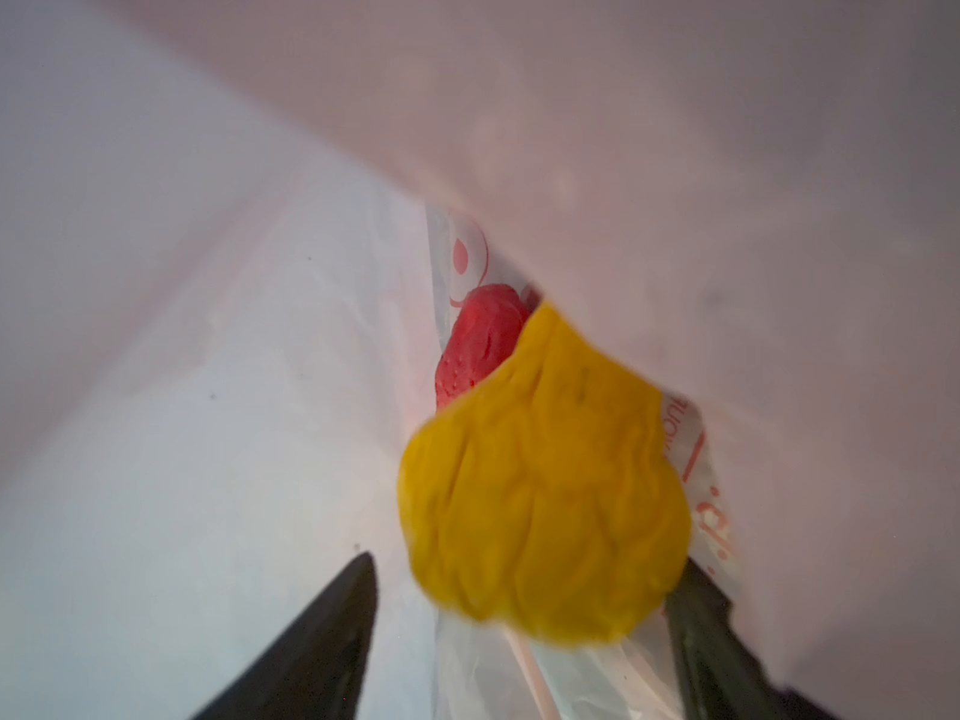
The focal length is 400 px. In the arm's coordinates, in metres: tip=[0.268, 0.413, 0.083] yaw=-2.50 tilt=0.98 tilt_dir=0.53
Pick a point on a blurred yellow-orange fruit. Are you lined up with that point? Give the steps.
Blurred yellow-orange fruit: at (543, 486)
Spot straight below the gripper: (694, 465)
Error right in the picture ≈ 0.008 m (measured in the arm's xy plane; from this camera angle, the point appears left of the landing spot)
Error up in the picture ≈ 0.029 m (measured in the arm's xy plane; from this camera angle, the point appears below the landing spot)
Picture right, in the arm's axes = (cos(yaw), sin(yaw)) = (cos(-2.50), sin(-2.50)) = (-0.801, -0.598)
Picture up, in the arm's axes = (-sin(yaw), cos(yaw)) = (0.598, -0.801)
Move = error right × picture right + error up × picture up = 0.008 × (-0.801, -0.598) + 0.029 × (0.598, -0.801) = (0.011, -0.028) m
Target = tip + move = (0.268, 0.413) + (0.011, -0.028) = (0.279, 0.385) m
Length of the move = √(0.011² + (-0.028)²) = 0.030 m
Lined up (within 0.02 m)? 0.030 ≥ 0.02, so no
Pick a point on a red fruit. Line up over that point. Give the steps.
Red fruit: at (483, 342)
Spot straight below the gripper: (694, 465)
Error right in the picture ≈ -0.075 m
Error up in the picture ≈ 0.023 m
Picture right, in the arm's axes = (cos(yaw), sin(yaw)) = (cos(-2.50), sin(-2.50)) = (-0.801, -0.598)
Picture up, in the arm's axes = (-sin(yaw), cos(yaw)) = (0.598, -0.801)
Move = error right × picture right + error up × picture up = -0.075 × (-0.801, -0.598) + 0.023 × (0.598, -0.801) = (0.074, 0.026) m
Target = tip + move = (0.268, 0.413) + (0.074, 0.026) = (0.342, 0.439) m
Length of the move = √(0.074² + 0.026²) = 0.078 m
Lined up before moving (within 0.02 m)? 0.078 ≥ 0.02, so no
